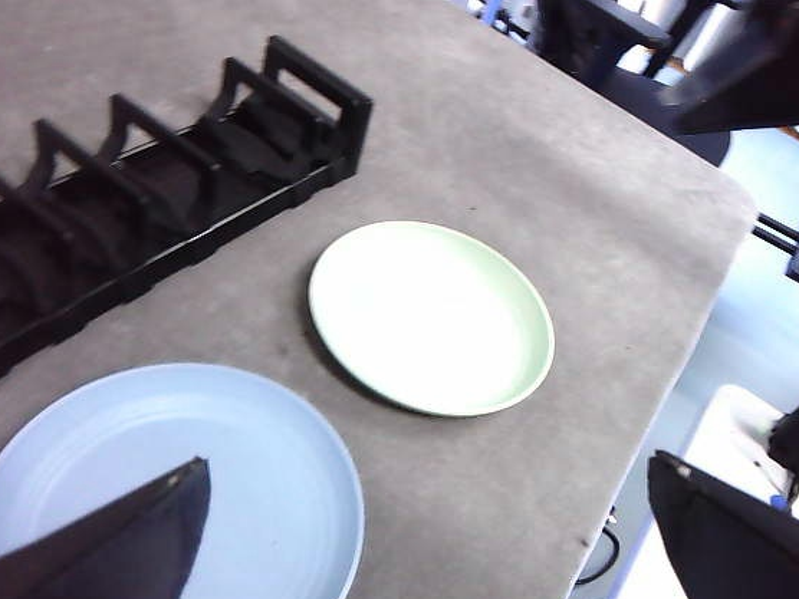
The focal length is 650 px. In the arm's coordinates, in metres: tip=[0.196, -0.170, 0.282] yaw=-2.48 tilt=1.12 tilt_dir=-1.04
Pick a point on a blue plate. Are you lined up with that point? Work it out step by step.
Blue plate: pixel (269, 516)
Where the gripper would land if it went straight down: below the image
Offset right in the image: about -0.033 m
Offset up in the image: about 0.131 m
Image right, in the arm's axes = (cos(yaw), sin(yaw)) = (cos(-2.48), sin(-2.48)) = (-0.789, -0.614)
Image up, in the arm's axes = (-sin(yaw), cos(yaw)) = (0.614, -0.789)
Move = offset right * image right + offset up * image up = -0.033 * (-0.789, -0.614) + 0.131 * (0.614, -0.789) = (0.106, -0.083) m
Goal = tip + move = (0.196, -0.170) + (0.106, -0.083) = (0.302, -0.253) m
Distance to move = sqrt(0.106^2 + (-0.083)^2) = 0.135 m
Lined up (within 0.02 m)? 0.135 >= 0.02, so no
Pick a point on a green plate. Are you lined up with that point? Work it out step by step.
Green plate: pixel (431, 318)
Where the gripper would land if it went straight down: below the image
Offset right in the image: about 0.069 m
Offset up in the image: about 0.320 m
Image right, in the arm's axes = (cos(yaw), sin(yaw)) = (cos(-2.48), sin(-2.48)) = (-0.789, -0.614)
Image up, in the arm's axes = (-sin(yaw), cos(yaw)) = (0.614, -0.789)
Move = offset right * image right + offset up * image up = 0.069 * (-0.789, -0.614) + 0.320 * (0.614, -0.789) = (0.142, -0.295) m
Goal = tip + move = (0.196, -0.170) + (0.142, -0.295) = (0.338, -0.465) m
Distance to move = sqrt(0.142^2 + (-0.295)^2) = 0.327 m
Lined up (within 0.02 m)? 0.327 >= 0.02, so no
